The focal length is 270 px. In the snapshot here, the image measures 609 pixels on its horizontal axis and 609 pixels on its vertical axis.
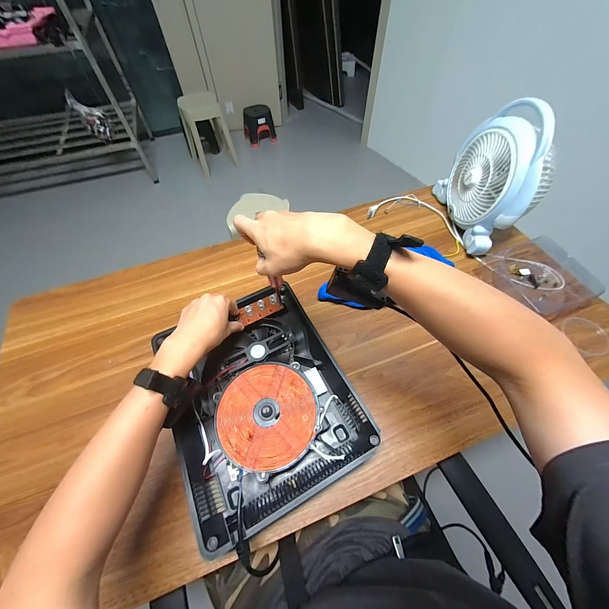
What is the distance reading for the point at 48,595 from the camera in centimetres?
21.7

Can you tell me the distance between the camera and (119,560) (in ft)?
1.21

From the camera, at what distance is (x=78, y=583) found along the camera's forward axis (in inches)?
9.06

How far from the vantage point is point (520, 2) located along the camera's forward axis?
1146mm

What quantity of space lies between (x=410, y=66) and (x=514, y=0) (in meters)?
0.66

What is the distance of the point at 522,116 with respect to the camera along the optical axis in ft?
1.69

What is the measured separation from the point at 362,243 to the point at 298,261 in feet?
0.23

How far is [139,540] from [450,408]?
51.2 cm

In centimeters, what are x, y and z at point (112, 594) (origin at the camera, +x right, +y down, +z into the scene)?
(-25.0, 37.9, 34.9)

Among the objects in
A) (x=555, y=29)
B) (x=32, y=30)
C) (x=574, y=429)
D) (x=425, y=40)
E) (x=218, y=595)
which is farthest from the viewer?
(x=425, y=40)

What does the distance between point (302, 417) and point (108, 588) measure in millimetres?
328

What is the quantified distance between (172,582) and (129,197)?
2364 millimetres

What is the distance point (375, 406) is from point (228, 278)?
41.1 centimetres

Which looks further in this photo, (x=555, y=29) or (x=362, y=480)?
(x=555, y=29)

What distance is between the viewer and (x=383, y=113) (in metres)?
2.07

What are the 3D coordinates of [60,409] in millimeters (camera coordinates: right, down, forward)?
(-433, 187, 474)

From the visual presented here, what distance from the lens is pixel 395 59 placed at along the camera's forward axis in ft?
5.96

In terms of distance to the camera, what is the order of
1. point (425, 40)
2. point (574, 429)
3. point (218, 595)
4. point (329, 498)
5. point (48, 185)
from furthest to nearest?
point (48, 185) → point (425, 40) → point (218, 595) → point (329, 498) → point (574, 429)

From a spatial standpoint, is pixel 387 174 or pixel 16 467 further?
pixel 387 174

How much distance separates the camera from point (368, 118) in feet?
7.25

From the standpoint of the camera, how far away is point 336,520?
501 mm

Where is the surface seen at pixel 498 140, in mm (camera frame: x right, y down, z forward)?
(398, -336, 548)

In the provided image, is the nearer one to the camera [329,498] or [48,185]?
[329,498]
